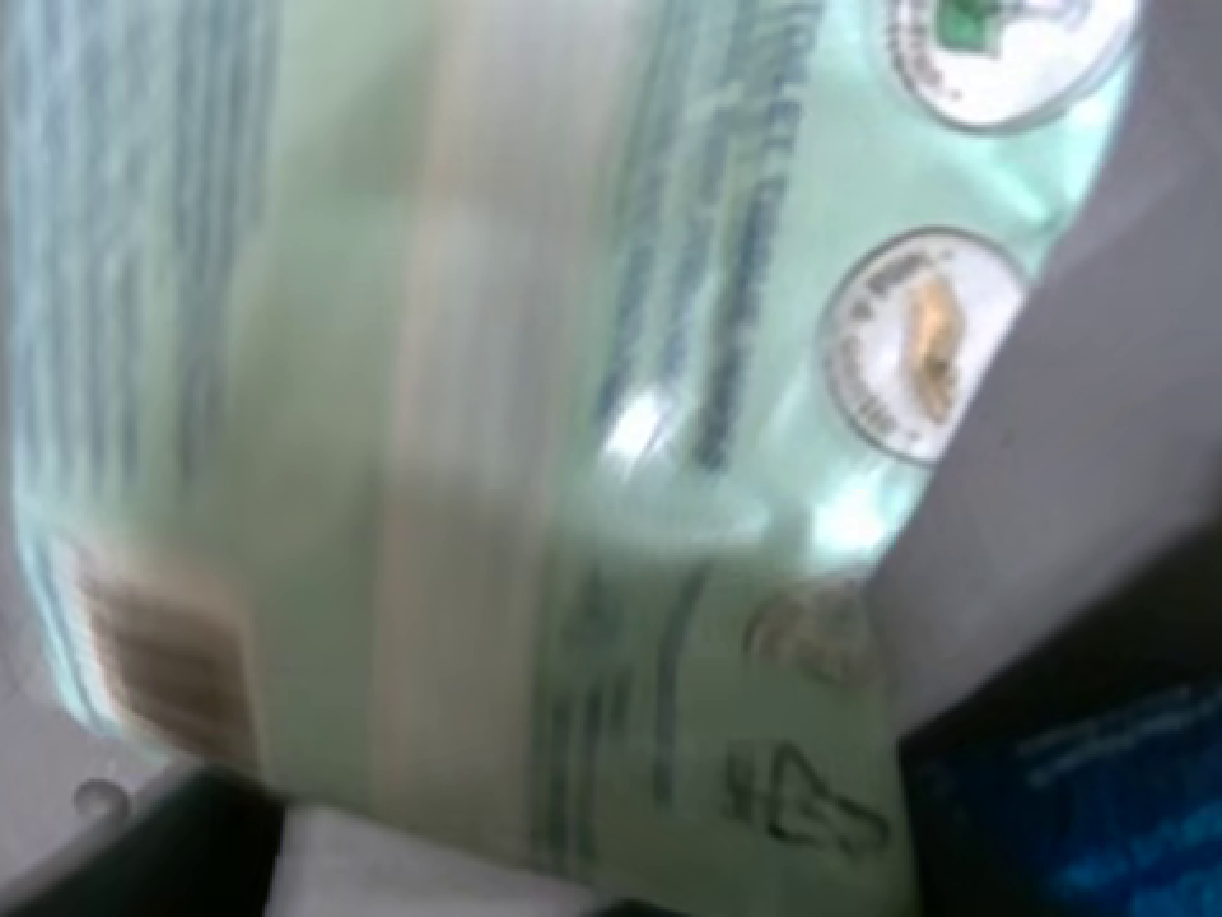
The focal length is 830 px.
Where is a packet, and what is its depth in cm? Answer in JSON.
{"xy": [515, 289], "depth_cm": 9.9}
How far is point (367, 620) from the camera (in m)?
0.10
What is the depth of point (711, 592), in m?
0.10
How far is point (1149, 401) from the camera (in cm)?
9.4
